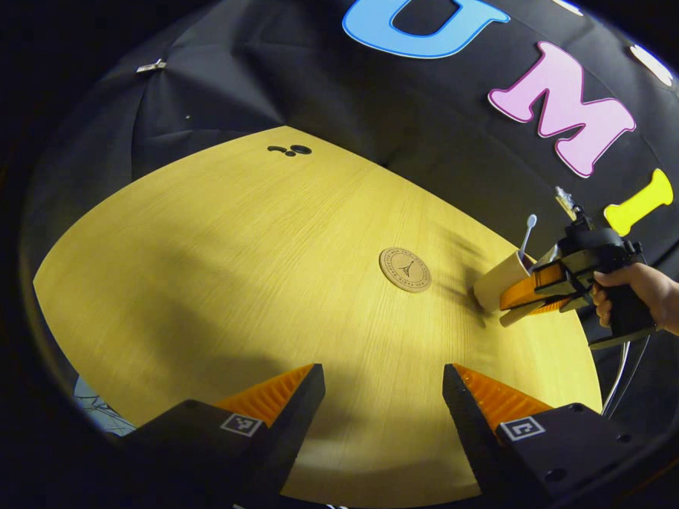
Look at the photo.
Q1. How far back from the lens is the spot at pixel (x=252, y=321)? Measure in mm.
A1. 229 mm

Q2. How far back from the lens is the counter at (x=221, y=272)? Measure in mm.
A2. 255 mm

Q3. How far back from the lens is the spot at pixel (x=236, y=168)? Measure in mm.
A3. 403 mm

